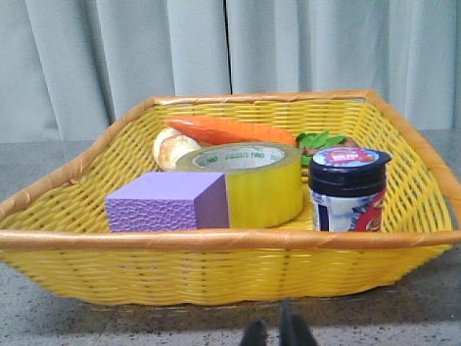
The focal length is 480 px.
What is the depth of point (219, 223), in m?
0.329
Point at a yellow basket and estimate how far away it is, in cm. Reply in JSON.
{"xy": [141, 269], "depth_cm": 26.5}
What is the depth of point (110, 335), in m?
0.284
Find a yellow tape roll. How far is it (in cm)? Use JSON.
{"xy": [263, 171], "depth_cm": 38.0}
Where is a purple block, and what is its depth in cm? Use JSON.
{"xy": [161, 200], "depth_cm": 28.9}
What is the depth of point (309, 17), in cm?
68.3
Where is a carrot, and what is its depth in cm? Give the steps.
Pixel: (210, 129)
Opposite edges: (177, 129), (287, 131)
Size in the image = √((287 − 177)² + (131 − 129)²) = 110 px
Physical size ≈ 11.8 cm
Distance from the camera = focal length × physical size / size in the image = 480 × 11.8 / 110 = 51.5 cm
